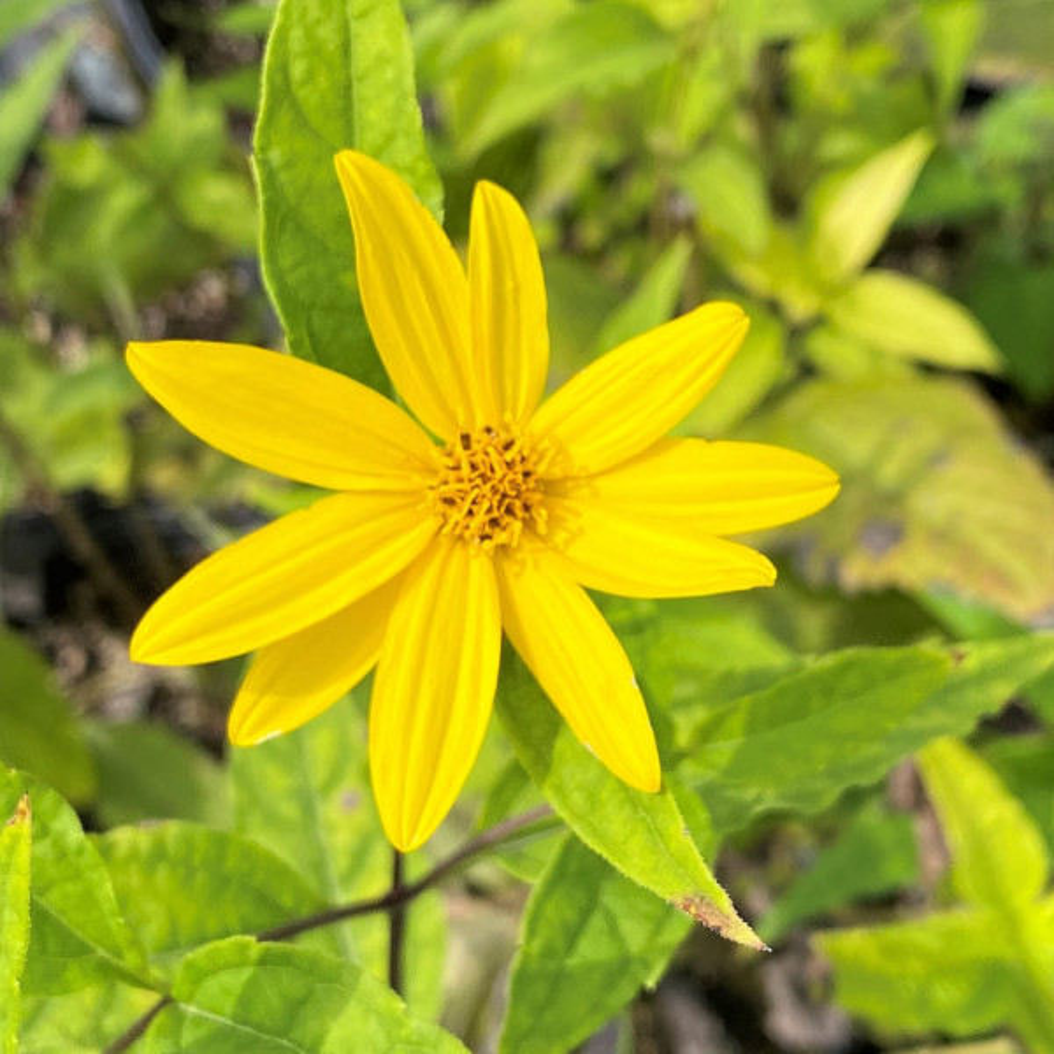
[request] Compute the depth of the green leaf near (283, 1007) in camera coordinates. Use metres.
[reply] Approx. 0.154 m
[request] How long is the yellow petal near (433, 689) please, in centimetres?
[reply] Approx. 3.0 cm
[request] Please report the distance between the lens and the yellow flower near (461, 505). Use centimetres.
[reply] Approx. 17.3 cm
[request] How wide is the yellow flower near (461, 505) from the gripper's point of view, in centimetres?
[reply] Approx. 6.6 cm
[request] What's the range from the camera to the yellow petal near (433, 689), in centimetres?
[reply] Approx. 16.2 cm
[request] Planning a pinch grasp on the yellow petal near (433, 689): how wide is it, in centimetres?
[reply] Approx. 1.1 cm
